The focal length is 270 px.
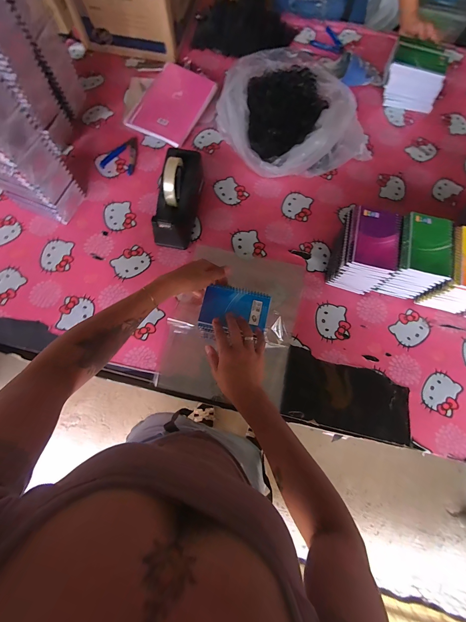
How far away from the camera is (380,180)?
0.722 metres

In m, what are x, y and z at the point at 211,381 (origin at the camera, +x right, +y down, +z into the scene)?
(-0.044, 0.147, 0.563)

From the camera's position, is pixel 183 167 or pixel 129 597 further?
pixel 183 167

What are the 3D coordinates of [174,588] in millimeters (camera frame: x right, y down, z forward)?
(-40, 191, 187)

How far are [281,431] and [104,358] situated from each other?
1.014 ft

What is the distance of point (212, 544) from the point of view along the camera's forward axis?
229mm

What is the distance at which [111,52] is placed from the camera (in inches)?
33.67

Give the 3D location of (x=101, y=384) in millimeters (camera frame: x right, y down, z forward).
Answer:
(-689, 385, 1423)

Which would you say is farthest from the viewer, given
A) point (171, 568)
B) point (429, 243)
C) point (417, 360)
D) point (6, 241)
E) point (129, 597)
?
point (6, 241)

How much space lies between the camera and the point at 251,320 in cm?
53.9

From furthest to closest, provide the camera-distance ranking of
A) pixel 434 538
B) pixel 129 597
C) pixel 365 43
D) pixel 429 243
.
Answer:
1. pixel 434 538
2. pixel 365 43
3. pixel 429 243
4. pixel 129 597

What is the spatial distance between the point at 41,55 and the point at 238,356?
0.806 metres

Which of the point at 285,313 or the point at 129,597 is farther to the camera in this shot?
the point at 285,313

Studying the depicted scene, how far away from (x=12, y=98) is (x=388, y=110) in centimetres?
92.5

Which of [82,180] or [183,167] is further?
[82,180]

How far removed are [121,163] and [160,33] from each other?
1.334 feet

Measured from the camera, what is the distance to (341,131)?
684mm

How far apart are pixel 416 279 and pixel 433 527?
150.7 centimetres

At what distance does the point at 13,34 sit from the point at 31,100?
10.8 cm

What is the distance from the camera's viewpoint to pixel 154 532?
22.0 centimetres

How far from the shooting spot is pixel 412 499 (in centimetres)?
137.4

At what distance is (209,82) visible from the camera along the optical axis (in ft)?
2.513

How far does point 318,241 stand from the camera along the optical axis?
66.1 cm
